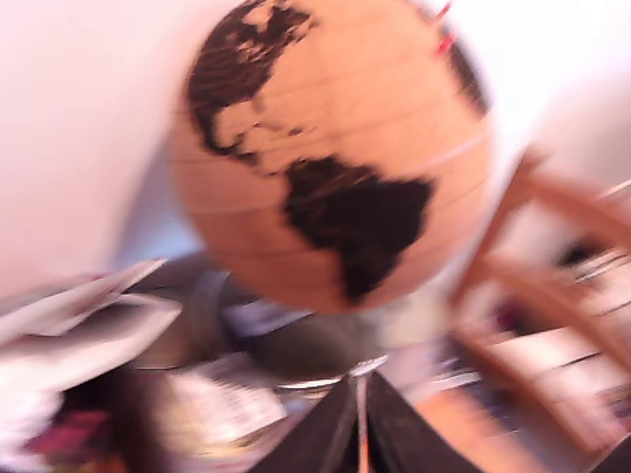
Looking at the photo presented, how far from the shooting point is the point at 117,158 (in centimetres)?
49.5

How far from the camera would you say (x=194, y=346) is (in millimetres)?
545

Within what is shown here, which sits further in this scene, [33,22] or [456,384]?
[456,384]

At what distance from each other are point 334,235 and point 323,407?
0.308 metres

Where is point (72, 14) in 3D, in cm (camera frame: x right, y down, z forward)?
(-15.8, -14.5, 41.4)

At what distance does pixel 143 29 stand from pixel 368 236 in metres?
0.217

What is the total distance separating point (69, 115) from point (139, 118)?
0.170ft

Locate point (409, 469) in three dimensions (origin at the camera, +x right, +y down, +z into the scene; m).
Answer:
(0.014, 0.034, 0.089)

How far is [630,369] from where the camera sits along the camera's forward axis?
692 mm

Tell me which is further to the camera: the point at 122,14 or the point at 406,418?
the point at 122,14

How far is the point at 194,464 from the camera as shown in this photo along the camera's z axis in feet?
1.519

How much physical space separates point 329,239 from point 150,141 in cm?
18.2

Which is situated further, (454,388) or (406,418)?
(454,388)

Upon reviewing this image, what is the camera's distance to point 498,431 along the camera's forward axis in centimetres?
63.7

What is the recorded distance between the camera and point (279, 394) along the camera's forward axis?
507mm

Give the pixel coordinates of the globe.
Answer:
[332,141]

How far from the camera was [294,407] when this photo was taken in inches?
19.67

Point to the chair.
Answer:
(593, 318)

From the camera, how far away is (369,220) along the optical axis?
40.8 cm
